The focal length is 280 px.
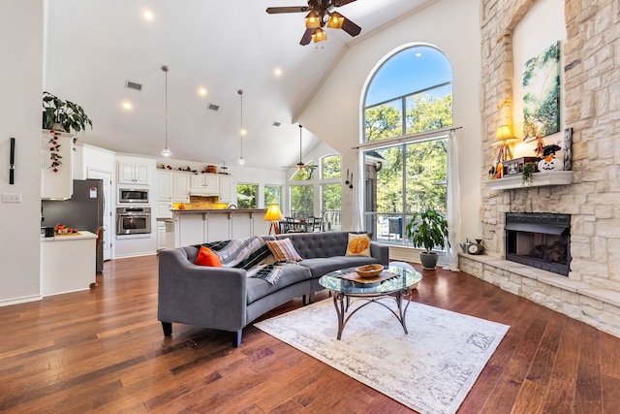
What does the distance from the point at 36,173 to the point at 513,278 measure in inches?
246

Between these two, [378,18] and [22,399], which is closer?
[22,399]

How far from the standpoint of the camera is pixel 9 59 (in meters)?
3.27

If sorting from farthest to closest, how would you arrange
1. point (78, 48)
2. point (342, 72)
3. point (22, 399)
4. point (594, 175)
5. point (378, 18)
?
point (342, 72) > point (378, 18) > point (78, 48) > point (594, 175) > point (22, 399)

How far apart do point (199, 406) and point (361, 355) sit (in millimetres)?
1181

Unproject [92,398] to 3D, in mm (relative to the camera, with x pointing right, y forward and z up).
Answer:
(-1312, 1695, -1157)

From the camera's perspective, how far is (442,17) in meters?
5.23

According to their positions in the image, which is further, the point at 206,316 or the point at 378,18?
the point at 378,18

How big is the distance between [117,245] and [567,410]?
7551 mm

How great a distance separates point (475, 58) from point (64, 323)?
6.80m

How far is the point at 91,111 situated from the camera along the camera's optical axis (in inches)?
225

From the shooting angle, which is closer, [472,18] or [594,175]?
[594,175]

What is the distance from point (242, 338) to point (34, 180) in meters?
3.29

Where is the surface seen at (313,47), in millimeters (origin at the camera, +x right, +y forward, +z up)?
(76, 6305, 3564)

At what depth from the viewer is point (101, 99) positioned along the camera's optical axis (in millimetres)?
5562

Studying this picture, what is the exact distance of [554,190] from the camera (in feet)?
11.3

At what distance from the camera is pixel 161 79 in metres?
5.66

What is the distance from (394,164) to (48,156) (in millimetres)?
5937

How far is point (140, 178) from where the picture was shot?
22.2ft

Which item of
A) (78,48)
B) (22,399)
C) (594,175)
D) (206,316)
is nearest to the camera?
(22,399)

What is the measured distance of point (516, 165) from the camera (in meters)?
3.73

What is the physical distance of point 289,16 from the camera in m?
5.41

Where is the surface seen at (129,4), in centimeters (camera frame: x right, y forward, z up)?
(-283, 439, 317)
